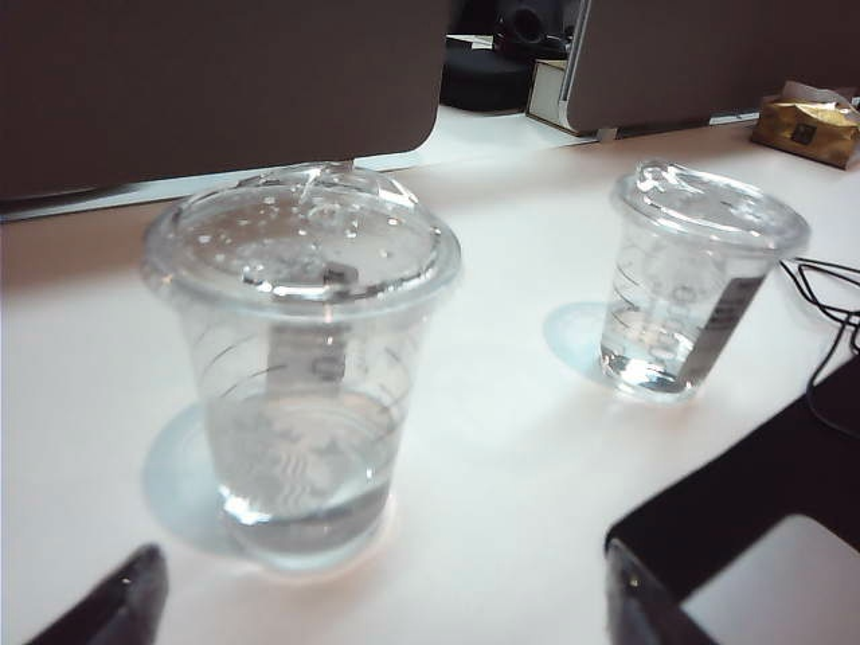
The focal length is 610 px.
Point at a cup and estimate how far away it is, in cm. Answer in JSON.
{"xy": [703, 238], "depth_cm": 28.2}
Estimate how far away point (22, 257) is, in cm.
38.8
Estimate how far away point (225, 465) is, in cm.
21.0
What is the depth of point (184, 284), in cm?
17.0
